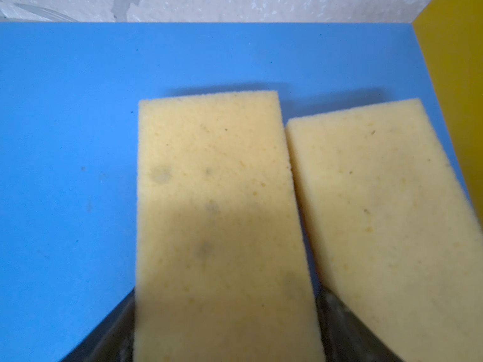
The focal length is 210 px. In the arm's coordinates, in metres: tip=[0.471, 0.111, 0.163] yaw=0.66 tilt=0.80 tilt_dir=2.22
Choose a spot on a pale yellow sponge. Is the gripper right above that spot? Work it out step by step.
Pale yellow sponge: pixel (407, 262)
Where the gripper would land: (225, 296)
Error right in the image ≈ 0.073 m
Error up in the image ≈ 0.013 m
Image right, in the arm's axes = (cos(yaw), sin(yaw)) = (cos(0.66), sin(0.66)) = (0.790, 0.613)
Image up, in the arm's axes = (-sin(yaw), cos(yaw)) = (-0.613, 0.790)
Move = error right × image right + error up × image up = 0.073 × (0.790, 0.613) + 0.013 × (-0.613, 0.790) = (0.050, 0.055) m
Target = tip + move = (0.471, 0.111) + (0.050, 0.055) = (0.521, 0.166) m
Length of the move = √(0.050² + 0.055²) = 0.074 m
Lined up (within 0.02 m)? 0.074 ≥ 0.02, so no
